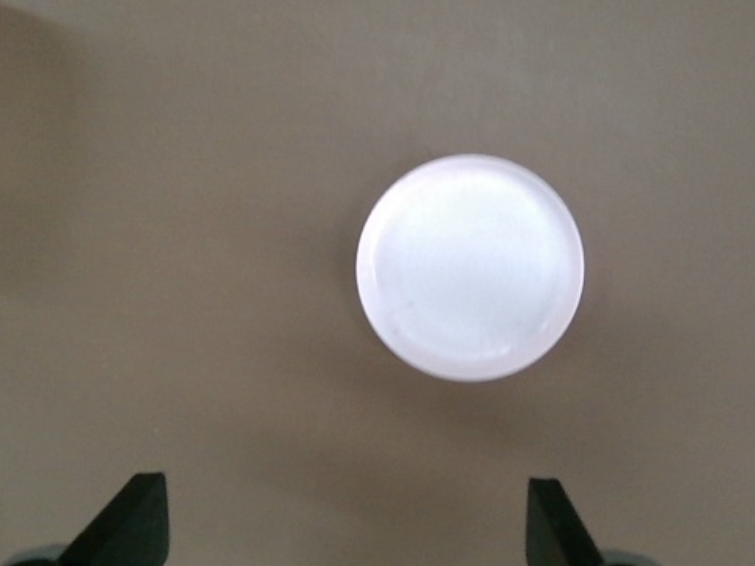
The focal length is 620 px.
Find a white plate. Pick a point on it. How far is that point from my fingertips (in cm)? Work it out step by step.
Where the fingertips would meet: pixel (353, 492), depth ≈ 16.4 cm
White plate: pixel (470, 265), depth ≈ 51.5 cm
Ahead = object depth − fingertip depth = 51.5 − 16.4 = 35.1 cm
Right of the fingertips ≈ 7.4 cm
Down from the fingertips ≈ -6.3 cm
Straight-line distance = √(ahead² + right² + down²) = √(35.1² + 7.4² + (-6.3)²) = 36.4 cm
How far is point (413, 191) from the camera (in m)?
0.51
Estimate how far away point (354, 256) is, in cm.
53.2
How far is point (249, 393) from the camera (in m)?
0.56
